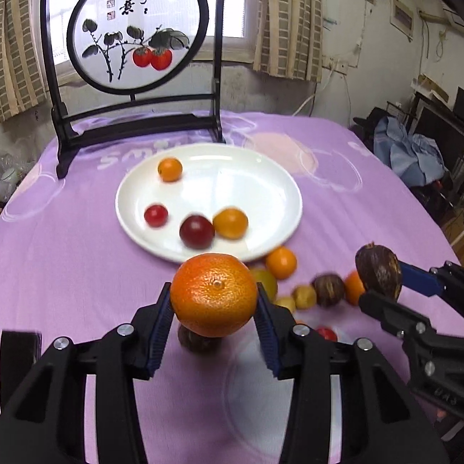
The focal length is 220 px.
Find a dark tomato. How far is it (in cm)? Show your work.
Position in the image: (157, 214)
Endpoints: (143, 215), (167, 215)
Apparent size = 167 − 143 = 24 px
Real size ≈ 3.0 cm
Depth = focal length × real size ÷ apparent size = 220 × 3.0 ÷ 24 = 27.5 cm
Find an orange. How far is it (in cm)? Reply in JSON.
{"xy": [212, 290], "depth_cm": 9.5}
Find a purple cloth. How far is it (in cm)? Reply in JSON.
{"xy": [59, 267], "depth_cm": 23.2}
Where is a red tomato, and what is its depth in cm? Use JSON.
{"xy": [161, 60], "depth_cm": 29.4}
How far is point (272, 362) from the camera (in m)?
0.07
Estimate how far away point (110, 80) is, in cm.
32.7
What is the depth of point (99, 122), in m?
0.49
